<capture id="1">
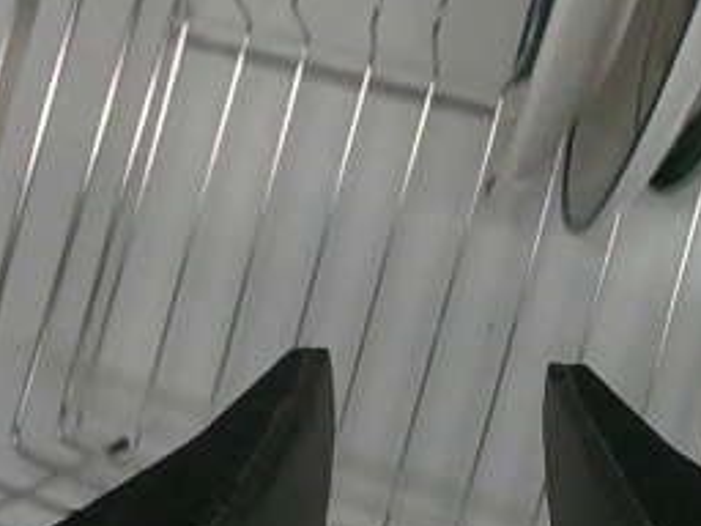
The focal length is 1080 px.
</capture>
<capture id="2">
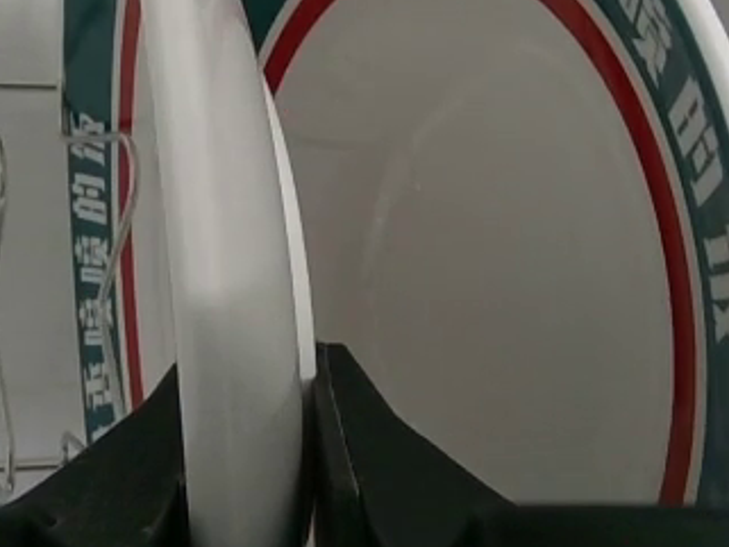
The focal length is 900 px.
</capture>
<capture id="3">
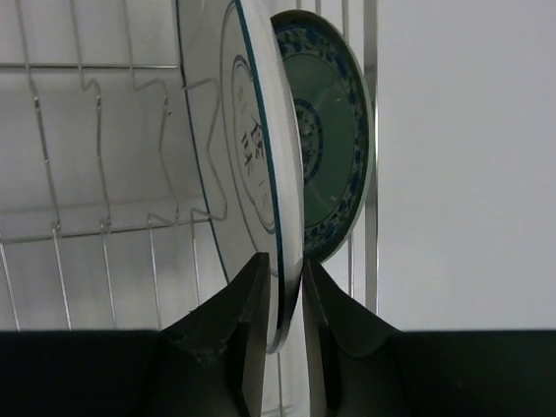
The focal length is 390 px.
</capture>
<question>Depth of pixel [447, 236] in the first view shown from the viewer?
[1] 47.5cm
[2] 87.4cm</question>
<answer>1</answer>
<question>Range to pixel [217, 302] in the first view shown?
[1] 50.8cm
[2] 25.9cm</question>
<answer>1</answer>
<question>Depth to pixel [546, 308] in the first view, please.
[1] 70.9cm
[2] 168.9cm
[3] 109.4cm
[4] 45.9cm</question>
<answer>4</answer>
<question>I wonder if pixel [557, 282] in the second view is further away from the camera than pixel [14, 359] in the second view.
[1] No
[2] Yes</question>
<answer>1</answer>
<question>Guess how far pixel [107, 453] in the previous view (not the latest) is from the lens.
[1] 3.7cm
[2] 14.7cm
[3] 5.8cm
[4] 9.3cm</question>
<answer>4</answer>
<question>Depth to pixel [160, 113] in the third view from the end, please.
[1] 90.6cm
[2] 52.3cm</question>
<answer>2</answer>
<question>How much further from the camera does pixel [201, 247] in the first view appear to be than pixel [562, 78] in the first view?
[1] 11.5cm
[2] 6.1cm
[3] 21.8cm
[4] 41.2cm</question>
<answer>3</answer>
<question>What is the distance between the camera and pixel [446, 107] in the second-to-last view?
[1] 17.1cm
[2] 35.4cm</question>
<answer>1</answer>
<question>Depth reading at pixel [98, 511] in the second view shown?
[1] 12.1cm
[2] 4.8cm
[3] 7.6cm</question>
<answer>3</answer>
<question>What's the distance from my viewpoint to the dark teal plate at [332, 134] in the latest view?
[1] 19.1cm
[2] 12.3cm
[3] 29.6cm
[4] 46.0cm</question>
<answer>1</answer>
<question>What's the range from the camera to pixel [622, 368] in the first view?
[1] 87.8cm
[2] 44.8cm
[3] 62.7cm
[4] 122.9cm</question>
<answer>2</answer>
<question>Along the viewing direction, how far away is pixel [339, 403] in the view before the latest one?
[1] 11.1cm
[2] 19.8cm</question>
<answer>1</answer>
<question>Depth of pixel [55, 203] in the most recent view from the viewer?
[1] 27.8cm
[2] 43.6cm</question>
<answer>1</answer>
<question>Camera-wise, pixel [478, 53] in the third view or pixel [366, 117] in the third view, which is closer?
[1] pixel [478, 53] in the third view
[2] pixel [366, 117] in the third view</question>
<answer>2</answer>
